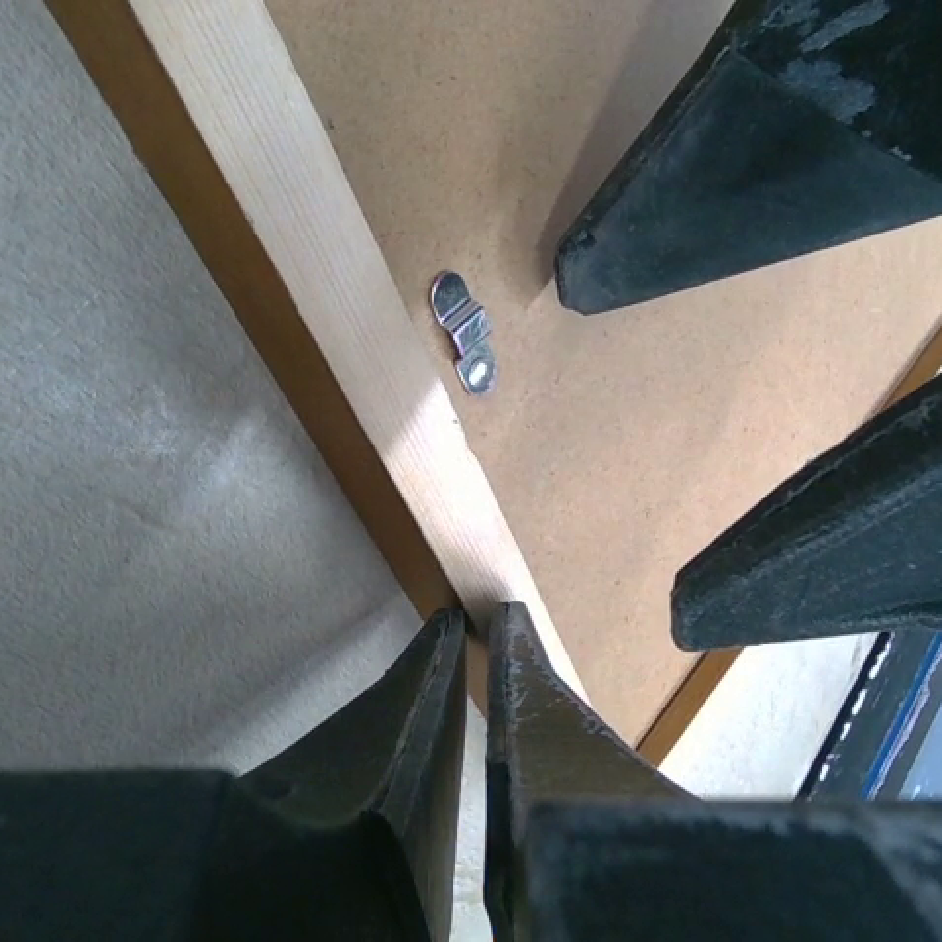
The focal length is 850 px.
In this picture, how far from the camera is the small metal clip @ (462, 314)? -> 13.9 cm
